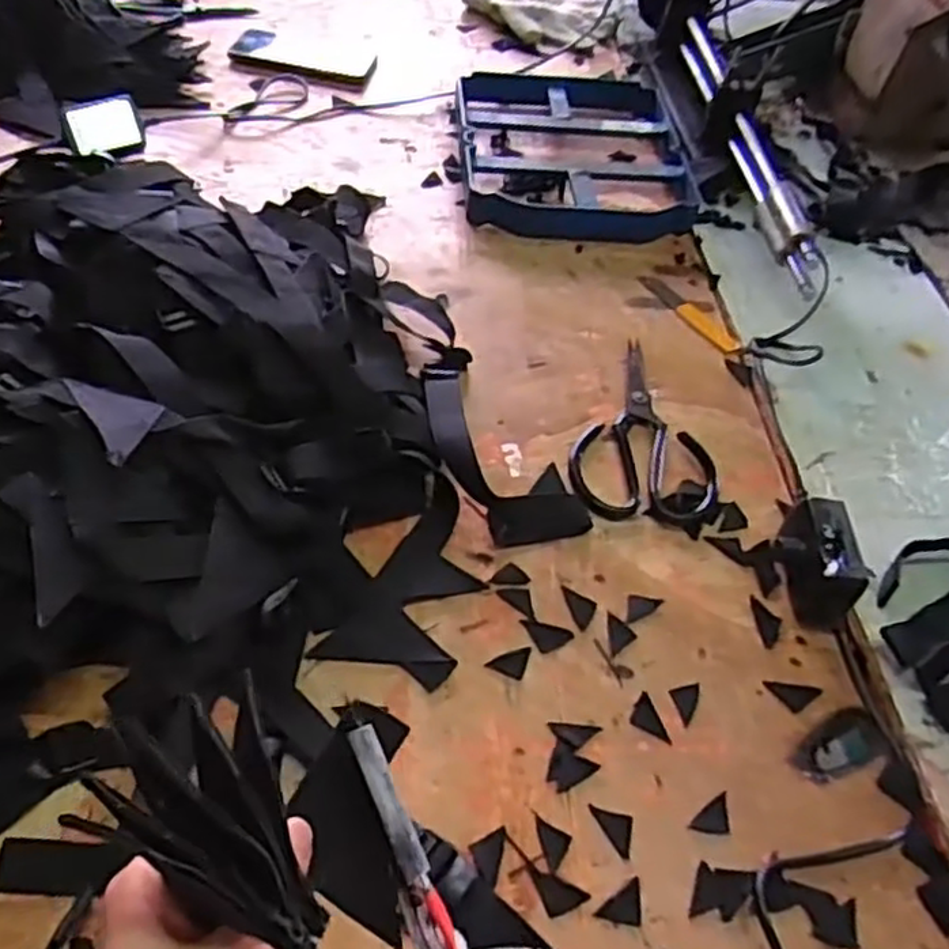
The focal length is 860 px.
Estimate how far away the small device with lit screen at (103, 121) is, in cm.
81.8
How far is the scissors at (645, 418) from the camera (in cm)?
65.3
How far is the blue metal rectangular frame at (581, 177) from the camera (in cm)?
85.7
